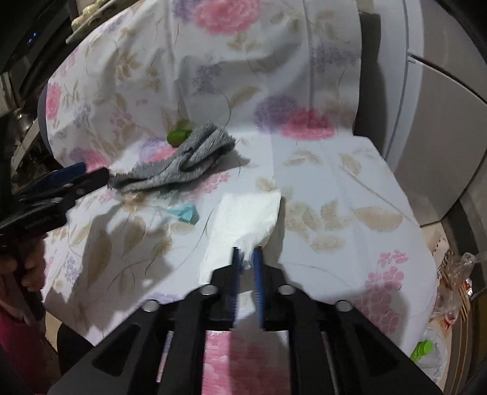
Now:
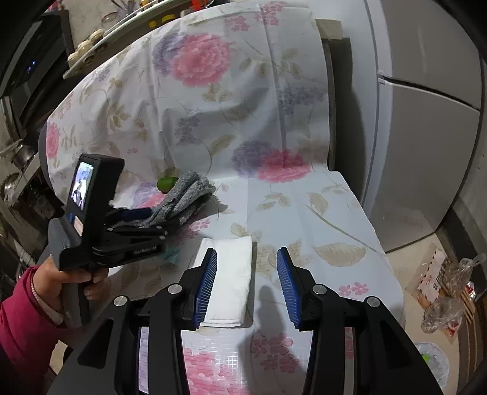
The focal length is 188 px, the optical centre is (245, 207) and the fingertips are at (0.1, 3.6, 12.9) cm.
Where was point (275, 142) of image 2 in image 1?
[302, 100]
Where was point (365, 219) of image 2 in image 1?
[398, 187]
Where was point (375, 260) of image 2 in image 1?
[411, 230]
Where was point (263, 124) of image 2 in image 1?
[291, 79]
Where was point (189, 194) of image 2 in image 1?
[210, 141]
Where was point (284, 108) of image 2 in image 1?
[315, 66]
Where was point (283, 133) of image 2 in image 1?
[311, 91]
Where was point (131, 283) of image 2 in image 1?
[135, 247]
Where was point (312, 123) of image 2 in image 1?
[342, 85]
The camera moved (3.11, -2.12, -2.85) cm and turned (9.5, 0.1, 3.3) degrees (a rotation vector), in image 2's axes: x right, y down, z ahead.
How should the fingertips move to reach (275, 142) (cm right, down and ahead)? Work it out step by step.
Same point in image 1: (302, 100)
Lens distortion: too large to triangulate
Depth by eye ≈ 31.4 cm
Right of the camera ≈ 5.4 cm
Down from the camera ≈ -11.4 cm
Offset = (right, down, depth) - fingertips = (5.4, -11.4, 31.4) - (0.1, 3.6, 12.9) = (5.3, -15.0, 18.5) cm
Between the fingers? no
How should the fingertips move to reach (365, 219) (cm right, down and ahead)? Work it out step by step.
Same point in image 1: (398, 187)
Lens distortion: too large to triangulate
Depth by eye ≈ 19.7 cm
Right of the camera ≈ 14.8 cm
Down from the camera ≈ 1.5 cm
Offset = (right, down, depth) - fingertips = (14.8, 1.5, 19.7) - (0.1, 3.6, 12.9) = (14.7, -2.1, 6.8) cm
Between the fingers? no
